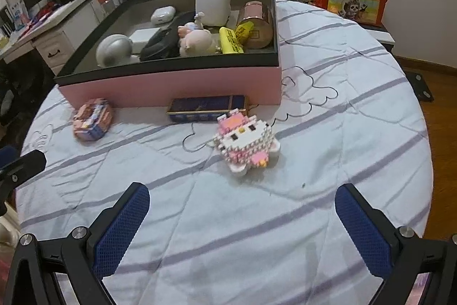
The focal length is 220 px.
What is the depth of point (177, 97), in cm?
22.0
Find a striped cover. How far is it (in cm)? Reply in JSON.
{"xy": [281, 218], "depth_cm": 14.8}
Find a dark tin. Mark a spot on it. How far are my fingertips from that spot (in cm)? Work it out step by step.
Where the fingertips would meet: pixel (242, 183), depth ≈ 12.9 cm
Dark tin: pixel (207, 106), depth ≈ 20.9 cm
Forward = object depth - fingertip depth = 20.9 - 12.9 = 8.0 cm
Right of the fingertips ≈ -3.2 cm
Down from the fingertips ≈ -5.2 cm
Distance = sqrt(forward^2 + right^2 + down^2) = sqrt(8.0^2 + (-3.2)^2 + (-5.2)^2) = 10.1 cm
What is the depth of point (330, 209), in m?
0.147
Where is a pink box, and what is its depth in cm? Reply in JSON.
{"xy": [173, 86], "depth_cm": 20.9}
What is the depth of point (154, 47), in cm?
23.6
